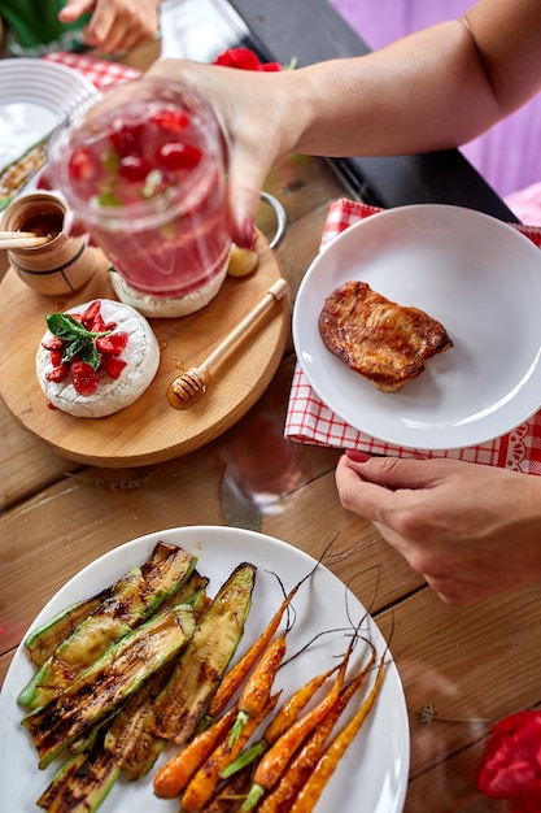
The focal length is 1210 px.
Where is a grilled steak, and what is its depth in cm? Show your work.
Position in the image: (379, 335)
Endpoints: (322, 309), (430, 357)
Span in pixels = sqrt((430 - 322)**2 + (357 - 309)**2) = 118 px
Physical span ~ 9.8 cm
Distance from the camera = focal length * physical span / span in pixels = 1210 * 9.8 / 118 = 100.5 cm
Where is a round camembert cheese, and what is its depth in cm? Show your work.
Position in the image: (107, 385)
Endpoints: (57, 408), (151, 329)
Span in pixels = sqrt((151 - 57)**2 + (408 - 329)**2) = 123 px
Physical span ~ 10.4 cm
Distance from the camera = focal length * physical span / span in pixels = 1210 * 10.4 / 123 = 102.3 cm
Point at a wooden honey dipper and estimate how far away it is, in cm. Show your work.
Position in the image: (210, 364)
Endpoints: (171, 404), (286, 282)
Span in pixels = sqrt((286 - 171)**2 + (404 - 282)**2) = 168 px
Physical span ~ 14.2 cm
Distance from the camera = focal length * physical span / span in pixels = 1210 * 14.2 / 168 = 102.3 cm
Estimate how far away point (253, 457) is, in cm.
105.0
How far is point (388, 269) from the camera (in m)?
1.05
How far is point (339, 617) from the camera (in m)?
0.96
